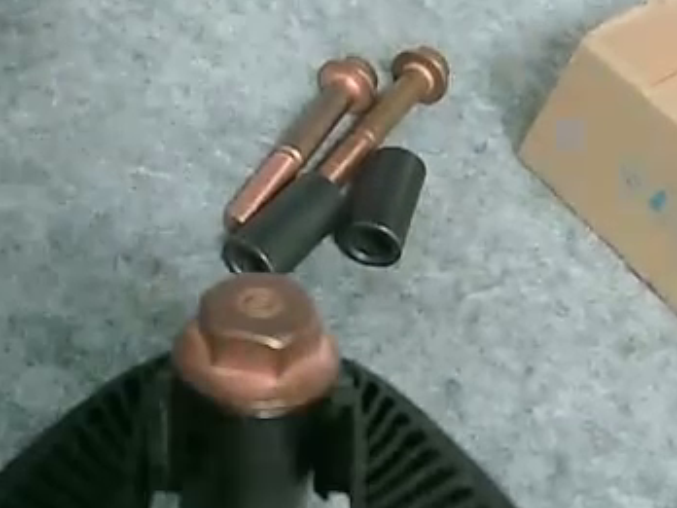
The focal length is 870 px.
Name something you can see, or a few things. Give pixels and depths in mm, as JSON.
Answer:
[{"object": "black sleeve", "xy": [325, 217], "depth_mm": 235}, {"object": "copper bolt", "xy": [253, 329], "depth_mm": 102}]

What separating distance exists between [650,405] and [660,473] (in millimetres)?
19

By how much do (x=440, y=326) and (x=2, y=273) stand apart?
11.3 centimetres

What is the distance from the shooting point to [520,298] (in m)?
0.249

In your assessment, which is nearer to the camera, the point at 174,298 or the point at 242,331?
the point at 242,331

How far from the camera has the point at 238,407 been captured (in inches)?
4.02

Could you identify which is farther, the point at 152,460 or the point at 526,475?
the point at 526,475

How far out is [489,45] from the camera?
31.9cm

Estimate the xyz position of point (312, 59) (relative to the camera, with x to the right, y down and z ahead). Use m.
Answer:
(-0.009, -0.065, 0.289)

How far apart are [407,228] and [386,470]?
14.7 centimetres

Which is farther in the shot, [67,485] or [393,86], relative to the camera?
[393,86]

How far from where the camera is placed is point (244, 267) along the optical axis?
8.91 inches

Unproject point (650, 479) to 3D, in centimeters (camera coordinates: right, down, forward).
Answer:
(7.7, 5.6, 22.5)

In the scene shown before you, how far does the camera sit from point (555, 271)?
0.851ft

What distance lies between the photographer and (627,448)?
22.8 centimetres

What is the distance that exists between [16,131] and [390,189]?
0.105 m

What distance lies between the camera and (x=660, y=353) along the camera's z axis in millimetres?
251

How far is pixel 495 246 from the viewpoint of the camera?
259 millimetres
